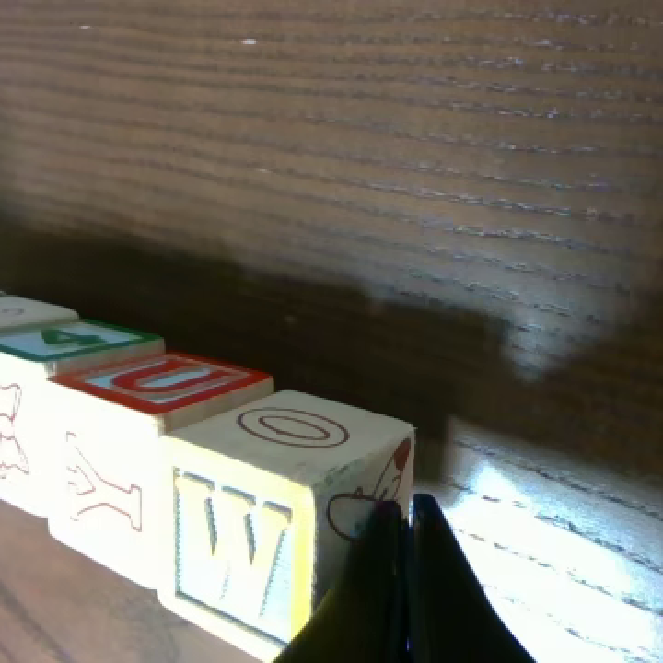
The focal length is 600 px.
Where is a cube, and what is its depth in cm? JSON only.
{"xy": [126, 402], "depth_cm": 9.9}
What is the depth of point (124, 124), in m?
0.141
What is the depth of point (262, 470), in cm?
8.4
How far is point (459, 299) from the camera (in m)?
0.111
